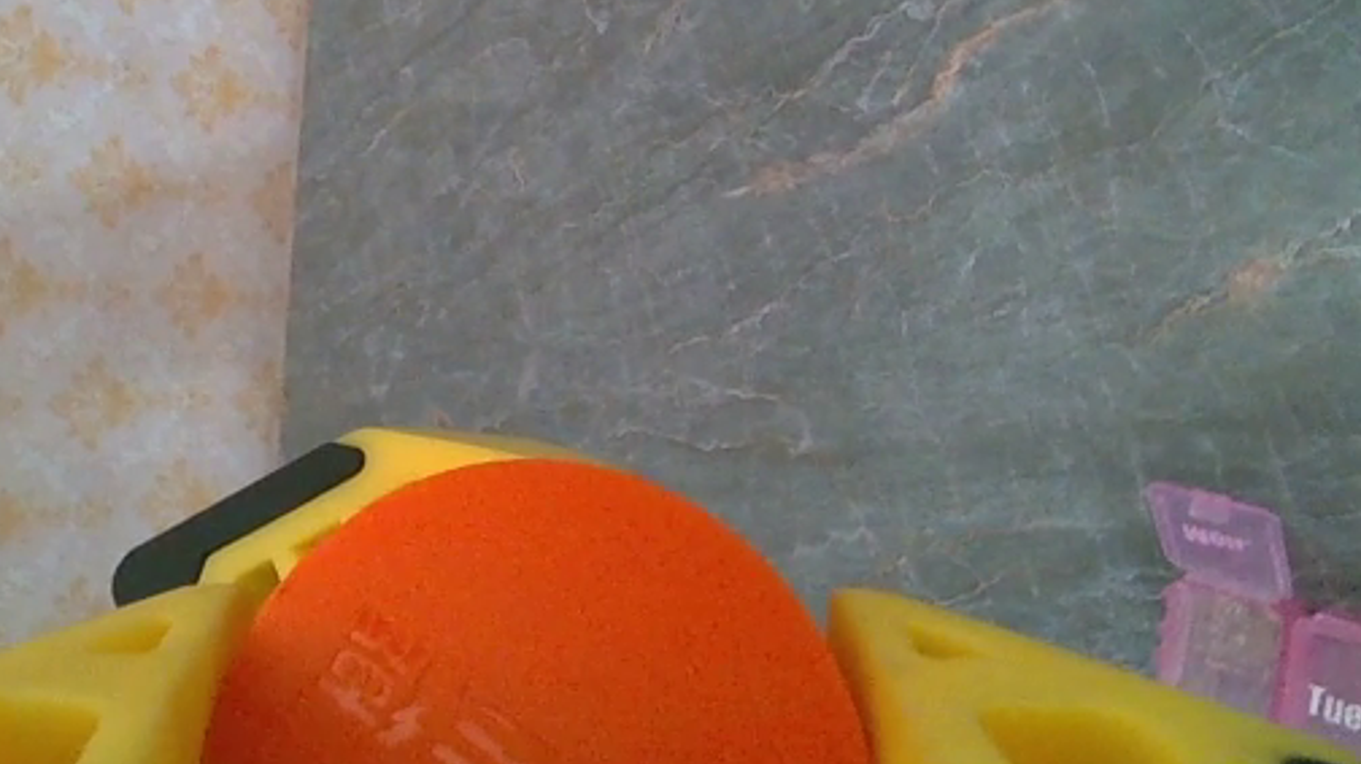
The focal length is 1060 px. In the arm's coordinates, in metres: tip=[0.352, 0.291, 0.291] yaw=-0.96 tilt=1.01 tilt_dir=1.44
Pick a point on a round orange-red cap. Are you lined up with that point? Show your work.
Round orange-red cap: at (530, 684)
Going straight down, the gripper lands at: (549, 641)
Gap right in the picture ≈ 0.010 m
Gap up in the picture ≈ 0.000 m
Picture right, in the arm's axes = (cos(yaw), sin(yaw)) = (cos(-0.96), sin(-0.96)) = (0.574, -0.819)
Picture up, in the arm's axes = (-sin(yaw), cos(yaw)) = (0.819, 0.574)
Move = gap right × picture right + gap up × picture up = 0.010 × (0.574, -0.819) + 0.000 × (0.819, 0.574) = (0.006, -0.008) m
New position = tip + move = (0.352, 0.291) + (0.006, -0.008) = (0.358, 0.283) m
Length of the move = √(0.006² + (-0.008)²) = 0.010 m
Lined up (within 0.02 m)? 0.010 < 0.02, so yes
